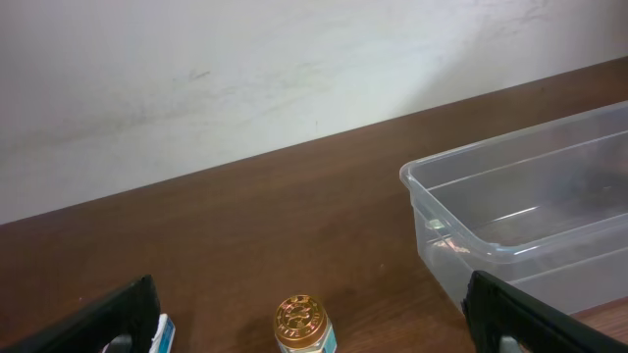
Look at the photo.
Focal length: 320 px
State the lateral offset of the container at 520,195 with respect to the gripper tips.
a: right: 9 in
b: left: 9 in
a

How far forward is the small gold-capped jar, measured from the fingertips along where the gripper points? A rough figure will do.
3 in

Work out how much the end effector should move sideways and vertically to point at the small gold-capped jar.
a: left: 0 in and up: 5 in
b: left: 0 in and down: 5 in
b

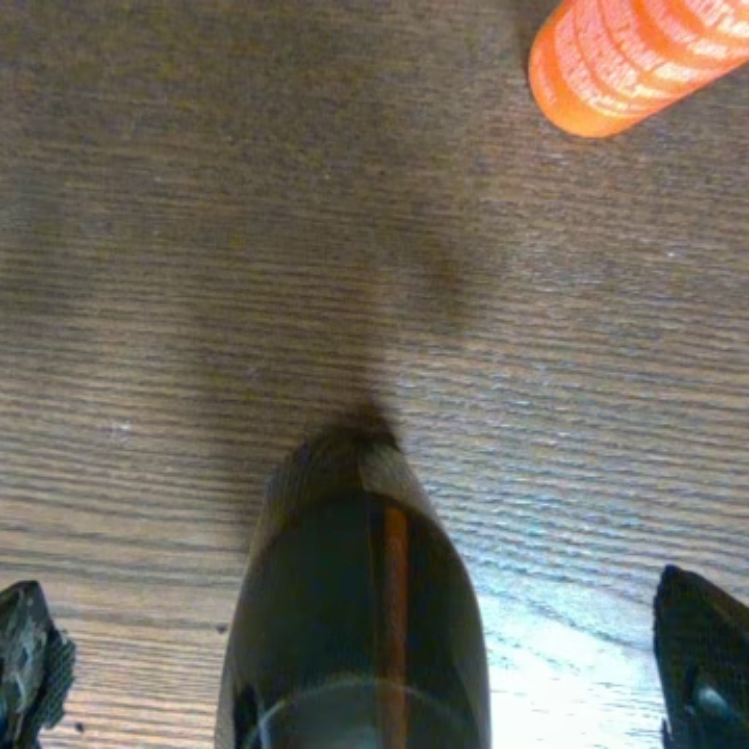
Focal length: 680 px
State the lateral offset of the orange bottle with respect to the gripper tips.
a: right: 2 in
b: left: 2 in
a

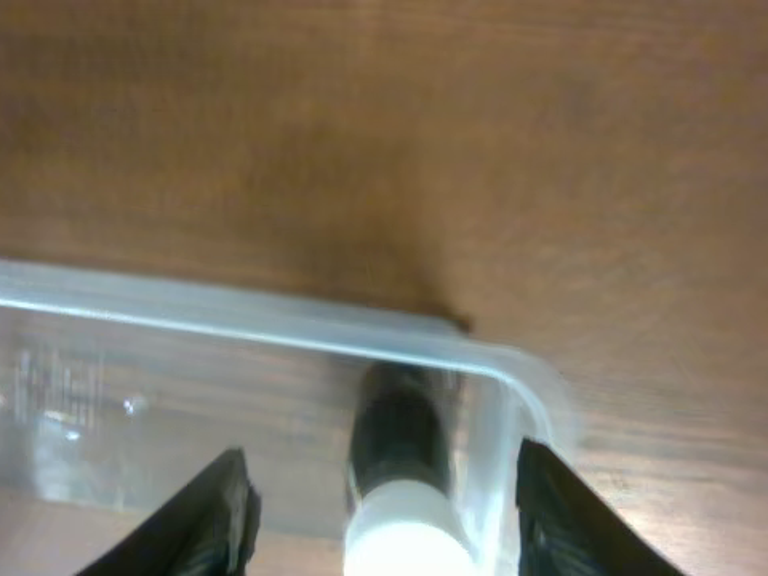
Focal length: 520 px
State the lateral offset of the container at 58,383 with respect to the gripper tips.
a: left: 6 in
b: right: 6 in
a

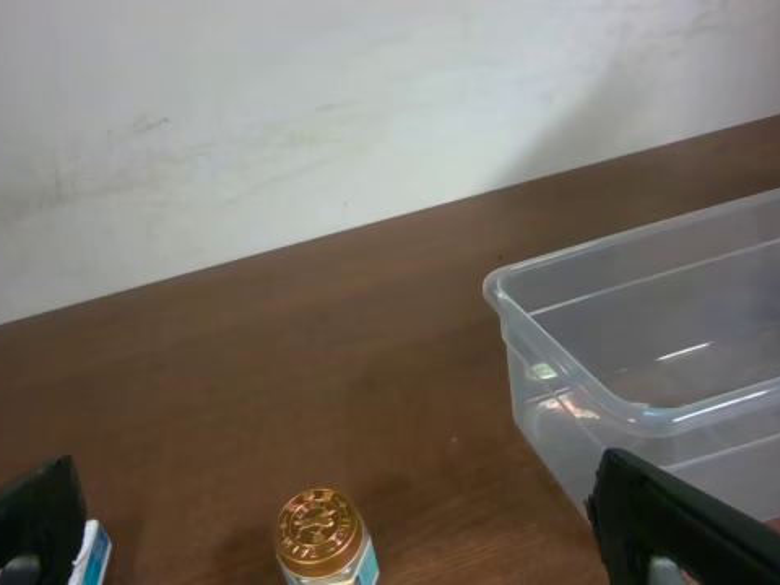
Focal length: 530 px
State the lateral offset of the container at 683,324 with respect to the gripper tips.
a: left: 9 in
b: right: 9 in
b

